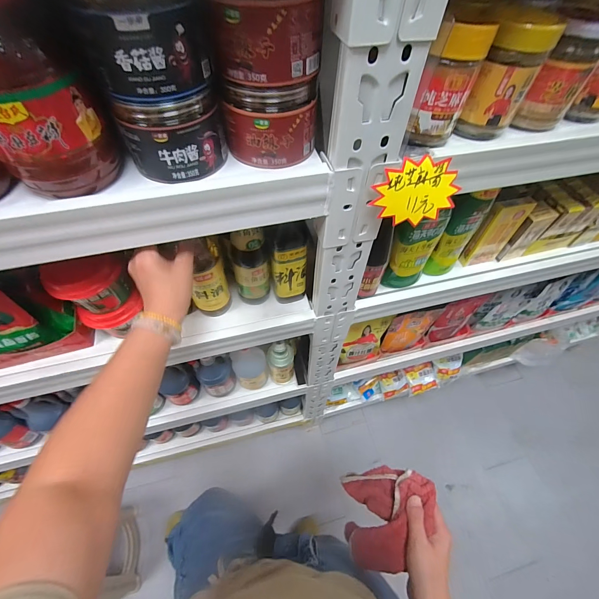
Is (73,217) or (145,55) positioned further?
(73,217)

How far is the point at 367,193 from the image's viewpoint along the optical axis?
36.5 cm

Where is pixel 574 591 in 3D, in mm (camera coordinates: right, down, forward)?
(1054, 1120, 1180)

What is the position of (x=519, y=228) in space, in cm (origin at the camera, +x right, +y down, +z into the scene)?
(42.7, -13.8, 59.9)

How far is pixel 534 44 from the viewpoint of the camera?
0.983ft

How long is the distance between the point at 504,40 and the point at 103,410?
21.48 inches

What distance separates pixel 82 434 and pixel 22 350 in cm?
33.5

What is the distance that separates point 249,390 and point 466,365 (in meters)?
0.960

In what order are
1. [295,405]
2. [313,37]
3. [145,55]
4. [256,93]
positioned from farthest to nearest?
[295,405]
[256,93]
[313,37]
[145,55]

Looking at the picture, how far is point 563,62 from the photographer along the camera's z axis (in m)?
0.348

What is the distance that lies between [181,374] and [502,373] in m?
1.559

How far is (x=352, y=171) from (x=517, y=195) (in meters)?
0.476

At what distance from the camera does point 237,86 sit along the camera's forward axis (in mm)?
282

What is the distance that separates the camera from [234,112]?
29.9 centimetres

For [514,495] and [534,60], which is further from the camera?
[514,495]

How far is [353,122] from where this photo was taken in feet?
0.963

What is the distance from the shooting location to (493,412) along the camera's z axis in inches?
59.83

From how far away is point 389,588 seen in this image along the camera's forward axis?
1.520ft

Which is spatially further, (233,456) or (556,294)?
(233,456)

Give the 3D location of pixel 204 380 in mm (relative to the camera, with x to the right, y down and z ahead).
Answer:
(-238, 204, 776)

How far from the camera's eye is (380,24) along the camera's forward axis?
23.5 cm

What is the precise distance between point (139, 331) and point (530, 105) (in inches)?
21.45

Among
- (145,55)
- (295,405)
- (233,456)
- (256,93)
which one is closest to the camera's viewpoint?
(145,55)
